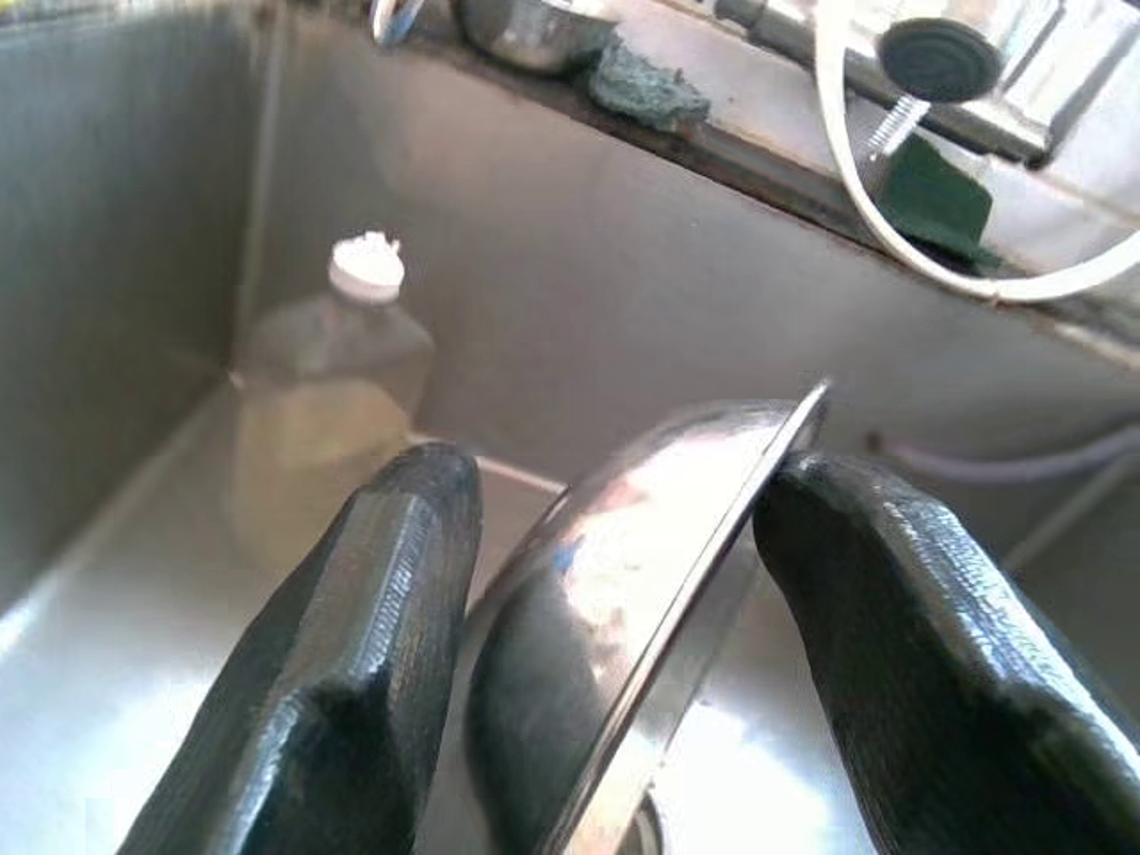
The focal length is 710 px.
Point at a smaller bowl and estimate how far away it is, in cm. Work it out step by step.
Location: (547, 36)
Opposite edges: (467, 37), (608, 37)
Apparent size = 608 - 467 = 141 px
True size ~ 6.7 cm
Depth = focal length * true size / apparent size = 710 * 6.7 / 141 = 33.7 cm
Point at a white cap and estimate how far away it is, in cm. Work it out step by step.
Location: (366, 268)
Opposite edges: (328, 267), (403, 267)
Apparent size = 403 - 328 = 75 px
True size ~ 2.9 cm
Depth = focal length * true size / apparent size = 710 * 2.9 / 75 = 27.5 cm
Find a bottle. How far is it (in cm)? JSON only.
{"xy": [333, 366], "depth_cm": 29.8}
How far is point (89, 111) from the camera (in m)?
0.221
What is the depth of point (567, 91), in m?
0.336
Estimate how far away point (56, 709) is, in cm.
27.1
